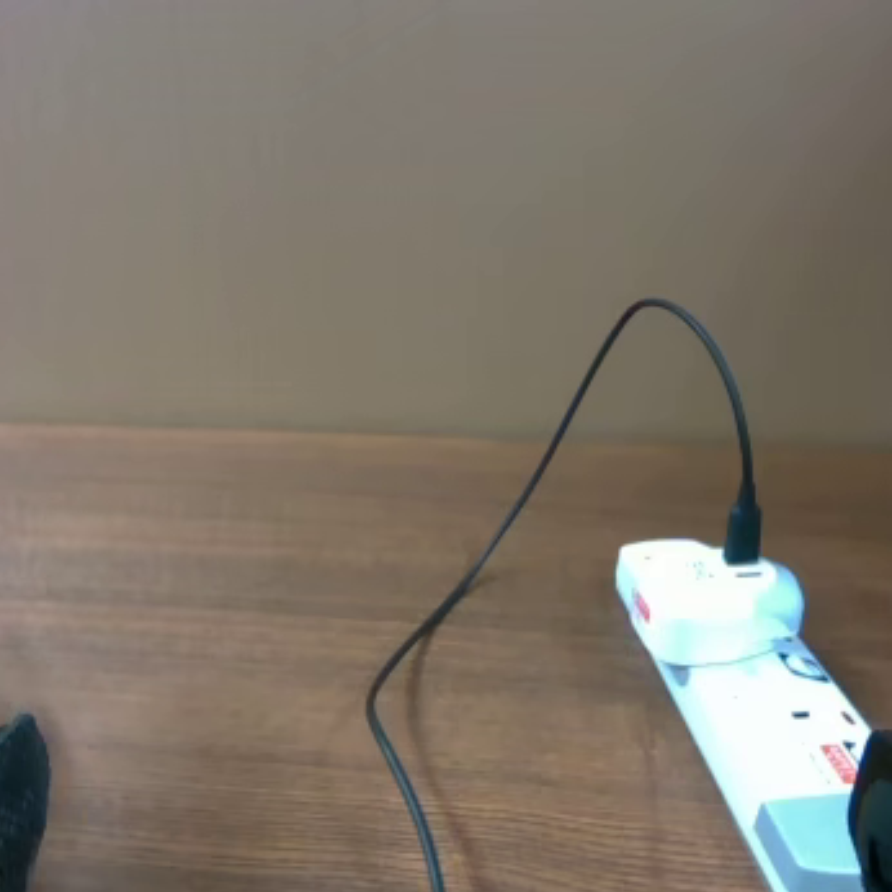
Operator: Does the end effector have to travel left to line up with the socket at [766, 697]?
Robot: nope
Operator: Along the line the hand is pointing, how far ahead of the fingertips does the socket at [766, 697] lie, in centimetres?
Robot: around 19.8 centimetres
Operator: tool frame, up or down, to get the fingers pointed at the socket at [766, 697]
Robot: down
